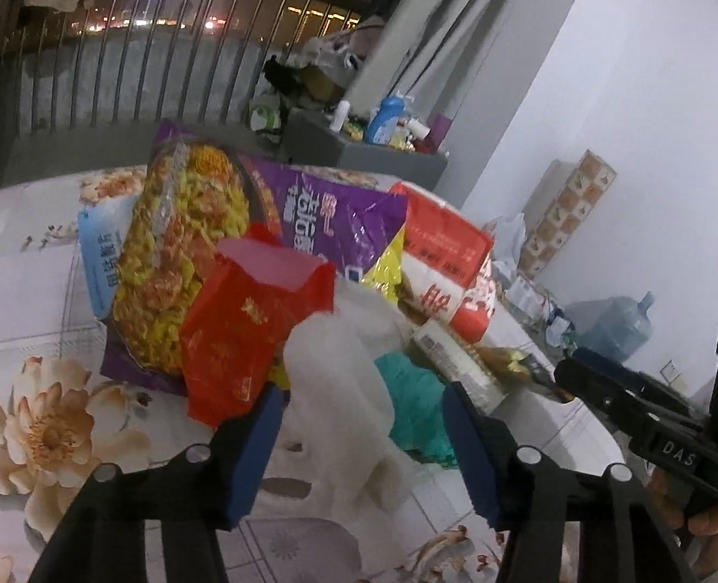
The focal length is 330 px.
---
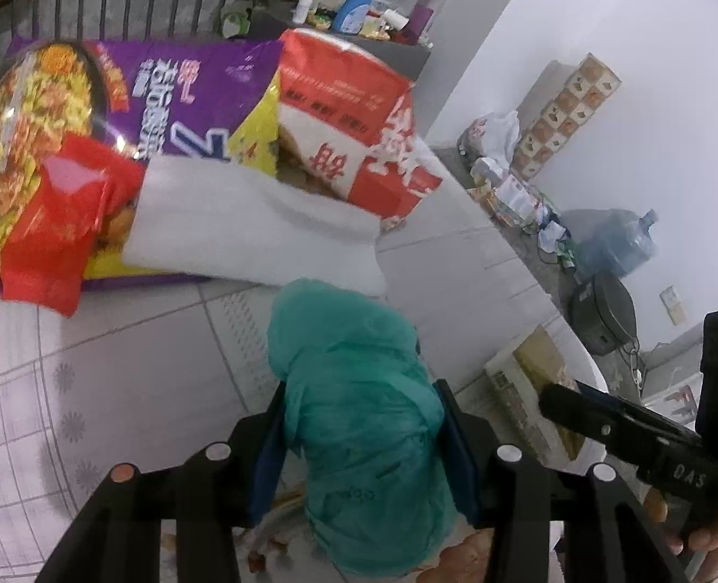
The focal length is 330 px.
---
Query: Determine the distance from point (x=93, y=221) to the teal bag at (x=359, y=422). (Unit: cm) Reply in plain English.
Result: approx 14.4 centimeters
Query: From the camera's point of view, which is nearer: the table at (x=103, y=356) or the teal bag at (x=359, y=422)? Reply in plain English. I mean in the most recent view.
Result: The teal bag, I think.
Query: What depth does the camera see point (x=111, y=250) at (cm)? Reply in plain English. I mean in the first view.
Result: Around 18.4 centimeters.
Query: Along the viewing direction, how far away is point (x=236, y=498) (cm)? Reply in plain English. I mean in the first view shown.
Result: 6.3 centimeters or so.
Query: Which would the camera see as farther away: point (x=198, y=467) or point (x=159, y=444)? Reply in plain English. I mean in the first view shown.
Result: Looks like point (x=159, y=444).
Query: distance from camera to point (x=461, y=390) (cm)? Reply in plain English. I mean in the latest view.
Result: Roughly 17.9 centimeters.
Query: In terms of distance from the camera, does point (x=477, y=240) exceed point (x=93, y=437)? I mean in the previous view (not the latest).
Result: Yes
